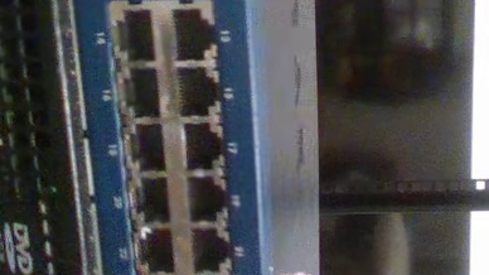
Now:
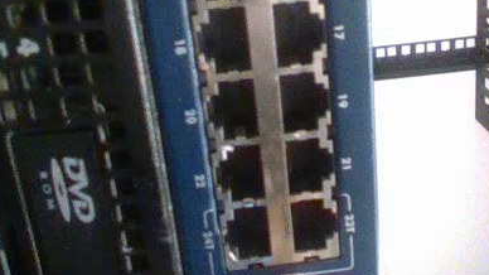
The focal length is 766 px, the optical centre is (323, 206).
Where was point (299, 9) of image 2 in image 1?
[203, 128]
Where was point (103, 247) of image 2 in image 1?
out of view
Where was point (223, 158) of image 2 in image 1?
[142, 237]
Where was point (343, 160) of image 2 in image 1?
[236, 248]
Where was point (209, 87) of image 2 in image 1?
[134, 181]
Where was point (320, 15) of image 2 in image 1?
[219, 134]
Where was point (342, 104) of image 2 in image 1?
[235, 202]
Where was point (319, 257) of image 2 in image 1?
out of view
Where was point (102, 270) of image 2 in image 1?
out of view
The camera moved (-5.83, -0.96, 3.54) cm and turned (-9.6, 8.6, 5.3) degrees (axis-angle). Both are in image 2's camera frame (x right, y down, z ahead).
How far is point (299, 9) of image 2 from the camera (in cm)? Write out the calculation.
Same point in image 1: (203, 128)
Lens distortion: small
Corrected for the turn = (203, 128) rotated by (9.6, -8.6, -5.3) degrees = (62, 7)
Parallax in x = 62 - 299 = -237 px
Pixels from centre = 62 - 323 = -261 px
Depth = (focal length * move right - pixels from centre * move ahead) / parallax = (766 * (-5.83) - (-261) * 3.54) / (-237) = (-4465.78 - (-923.94)) / (-237) = -3541.84 / (-237) = 14.9 cm
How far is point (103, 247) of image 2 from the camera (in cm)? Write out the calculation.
Same point in image 1: out of view, so can't triangulate
Depth: about 15.1 cm
